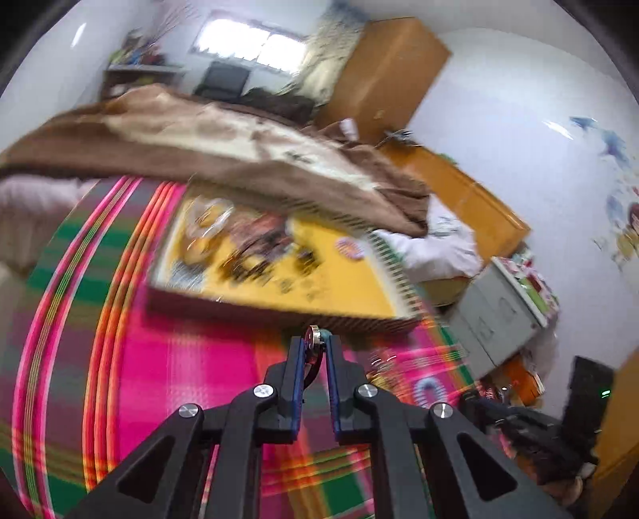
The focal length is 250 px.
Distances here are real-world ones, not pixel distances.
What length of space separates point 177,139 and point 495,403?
2.891 feet

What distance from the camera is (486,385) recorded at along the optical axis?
91.6 cm

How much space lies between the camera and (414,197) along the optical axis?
1175 mm

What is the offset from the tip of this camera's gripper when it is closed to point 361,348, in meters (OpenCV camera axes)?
(0.051, 0.044, 0.138)

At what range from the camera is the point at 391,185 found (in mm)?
1300

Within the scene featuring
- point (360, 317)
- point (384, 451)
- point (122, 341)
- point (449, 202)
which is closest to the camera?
point (384, 451)

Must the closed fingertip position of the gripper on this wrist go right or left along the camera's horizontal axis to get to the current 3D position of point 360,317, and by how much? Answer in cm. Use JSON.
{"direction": "right", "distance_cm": 4.6}

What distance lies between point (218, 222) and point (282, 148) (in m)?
0.890

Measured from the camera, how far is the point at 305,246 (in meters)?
0.355

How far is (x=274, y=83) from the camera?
1887mm

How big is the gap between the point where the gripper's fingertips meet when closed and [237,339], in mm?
107

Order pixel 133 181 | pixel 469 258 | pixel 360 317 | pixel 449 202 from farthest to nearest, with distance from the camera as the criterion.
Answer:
pixel 449 202 > pixel 469 258 > pixel 133 181 > pixel 360 317

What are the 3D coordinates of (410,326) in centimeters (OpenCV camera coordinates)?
(12.6, 6.3, 31.0)

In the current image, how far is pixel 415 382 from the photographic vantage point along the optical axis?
26.5 cm

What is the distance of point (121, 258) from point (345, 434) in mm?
262

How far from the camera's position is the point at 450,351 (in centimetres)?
34.6

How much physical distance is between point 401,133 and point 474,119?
2.183 feet

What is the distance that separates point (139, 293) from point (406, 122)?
2441mm

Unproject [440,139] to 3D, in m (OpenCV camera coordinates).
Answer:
(1.010, -1.148, 1.576)

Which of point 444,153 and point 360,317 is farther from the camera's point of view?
point 444,153

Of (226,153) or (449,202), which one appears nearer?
(226,153)

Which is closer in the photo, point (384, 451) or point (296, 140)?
point (384, 451)

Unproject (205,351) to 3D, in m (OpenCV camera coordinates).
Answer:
(-0.093, 0.060, 0.184)

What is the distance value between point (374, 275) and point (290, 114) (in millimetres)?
2163

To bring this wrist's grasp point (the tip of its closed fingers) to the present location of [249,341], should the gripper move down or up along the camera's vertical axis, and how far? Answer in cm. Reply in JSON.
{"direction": "down", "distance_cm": 2.1}

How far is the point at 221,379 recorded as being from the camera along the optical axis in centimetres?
17.4

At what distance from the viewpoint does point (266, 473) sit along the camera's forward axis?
13.3 cm
